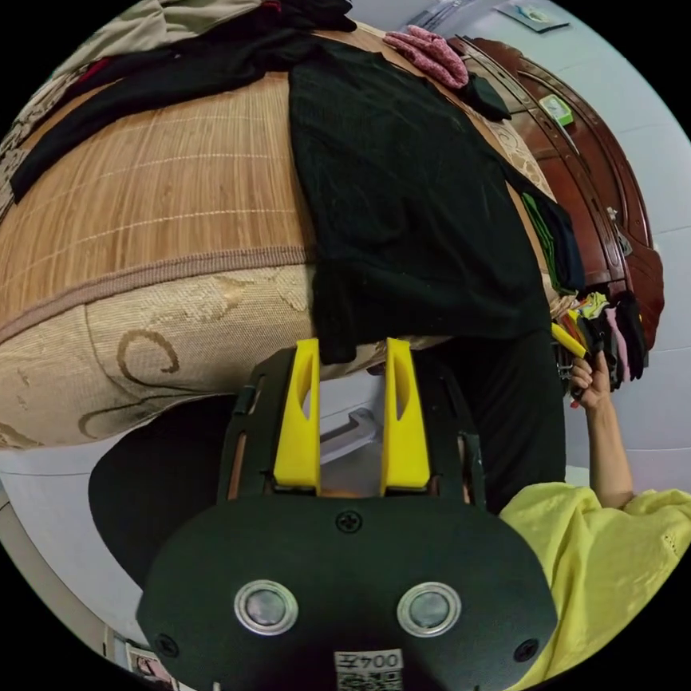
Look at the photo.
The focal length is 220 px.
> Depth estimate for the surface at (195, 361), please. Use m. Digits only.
0.173
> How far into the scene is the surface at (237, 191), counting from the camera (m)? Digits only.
0.163
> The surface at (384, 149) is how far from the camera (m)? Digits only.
0.242
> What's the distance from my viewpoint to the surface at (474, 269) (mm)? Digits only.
303
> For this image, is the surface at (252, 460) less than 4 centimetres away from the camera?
no
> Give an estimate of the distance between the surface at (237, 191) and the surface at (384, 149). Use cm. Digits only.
22.0
